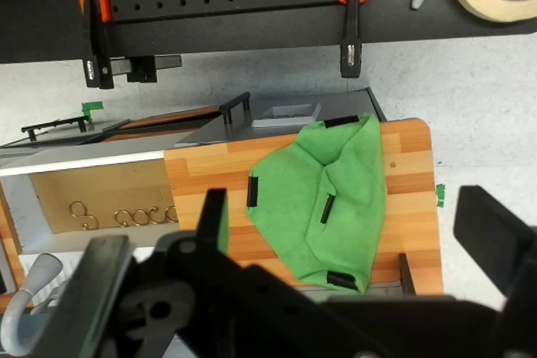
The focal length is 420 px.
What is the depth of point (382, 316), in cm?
9.0
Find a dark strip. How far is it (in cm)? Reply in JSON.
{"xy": [342, 120], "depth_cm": 59.4}
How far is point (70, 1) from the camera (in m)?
0.472
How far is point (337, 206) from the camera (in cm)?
60.1
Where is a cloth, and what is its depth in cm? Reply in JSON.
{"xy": [327, 165], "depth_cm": 57.5}
